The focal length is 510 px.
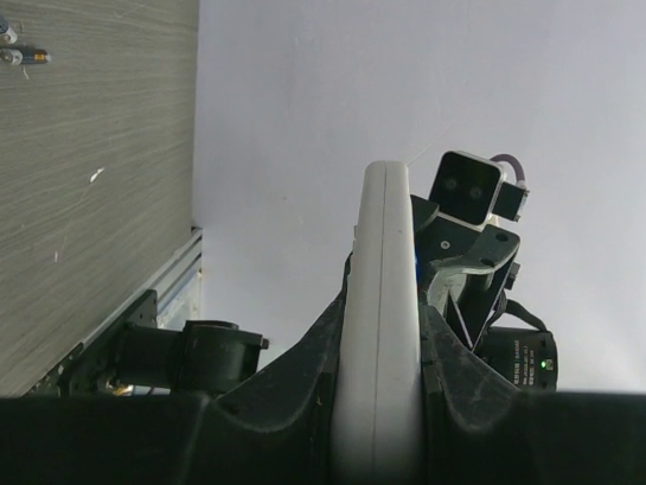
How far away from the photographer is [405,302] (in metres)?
0.11

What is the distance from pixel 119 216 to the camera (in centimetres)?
55.3

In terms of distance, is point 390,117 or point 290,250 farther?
point 290,250

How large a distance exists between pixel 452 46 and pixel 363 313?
71.4cm

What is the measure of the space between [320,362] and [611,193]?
0.83m

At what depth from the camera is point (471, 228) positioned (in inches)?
12.34

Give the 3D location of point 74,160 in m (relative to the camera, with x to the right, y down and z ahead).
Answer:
(-0.206, -0.068, 0.456)

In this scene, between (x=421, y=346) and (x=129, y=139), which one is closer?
(x=421, y=346)

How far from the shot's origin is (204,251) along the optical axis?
2.812ft

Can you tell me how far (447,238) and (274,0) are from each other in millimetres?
553

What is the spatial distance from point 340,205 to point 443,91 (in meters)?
0.23

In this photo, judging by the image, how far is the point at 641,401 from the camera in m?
0.03

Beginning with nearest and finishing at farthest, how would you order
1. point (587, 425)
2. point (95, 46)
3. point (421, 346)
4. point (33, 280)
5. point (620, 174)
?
point (587, 425), point (421, 346), point (33, 280), point (95, 46), point (620, 174)

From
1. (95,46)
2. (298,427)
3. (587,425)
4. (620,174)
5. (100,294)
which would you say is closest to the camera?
(587,425)

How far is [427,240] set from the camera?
0.30 m

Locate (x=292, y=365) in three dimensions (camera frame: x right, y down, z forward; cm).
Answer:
(-0.5, 2.2, 9.4)

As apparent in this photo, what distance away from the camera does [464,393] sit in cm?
7.7

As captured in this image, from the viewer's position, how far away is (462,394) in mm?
77

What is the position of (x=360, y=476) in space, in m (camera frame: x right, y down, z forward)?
(0.006, 0.036, 0.078)

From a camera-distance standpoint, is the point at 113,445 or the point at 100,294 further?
the point at 100,294

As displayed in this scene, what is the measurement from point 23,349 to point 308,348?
0.39 meters

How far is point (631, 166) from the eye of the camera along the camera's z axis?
760 millimetres

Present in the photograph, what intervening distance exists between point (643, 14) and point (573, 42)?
108 millimetres
